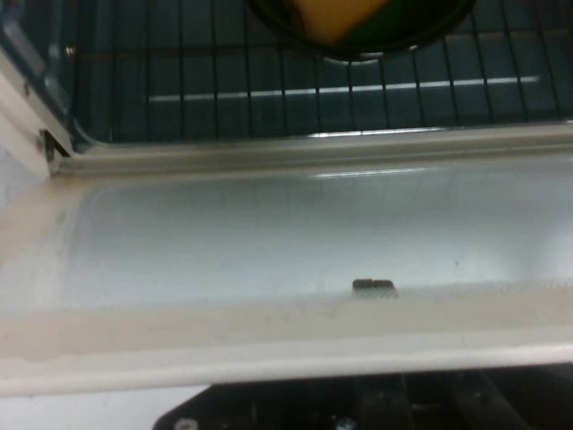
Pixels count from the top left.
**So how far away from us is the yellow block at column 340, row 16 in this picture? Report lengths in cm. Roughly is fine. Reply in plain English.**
The distance between the lens and the yellow block at column 340, row 16 is 35 centimeters.

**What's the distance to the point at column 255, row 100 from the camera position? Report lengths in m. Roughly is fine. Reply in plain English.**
The distance from the camera to the point at column 255, row 100 is 0.40 meters.

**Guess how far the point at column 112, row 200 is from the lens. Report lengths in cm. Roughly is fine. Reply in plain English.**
The point at column 112, row 200 lies at roughly 38 centimeters from the camera.

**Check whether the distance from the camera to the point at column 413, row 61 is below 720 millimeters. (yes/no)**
Yes

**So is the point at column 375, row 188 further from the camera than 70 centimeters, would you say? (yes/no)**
No

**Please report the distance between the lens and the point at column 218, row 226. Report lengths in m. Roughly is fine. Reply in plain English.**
Relative to the camera, the point at column 218, row 226 sits at a depth of 0.38 meters.

